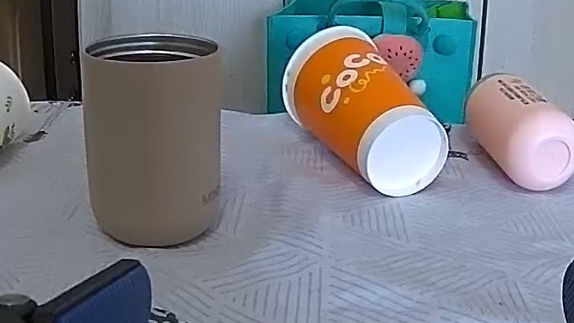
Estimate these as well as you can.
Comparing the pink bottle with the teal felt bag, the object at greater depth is the teal felt bag.
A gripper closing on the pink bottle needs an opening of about 55 mm.
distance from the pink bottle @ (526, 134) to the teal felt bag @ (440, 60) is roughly 497 mm
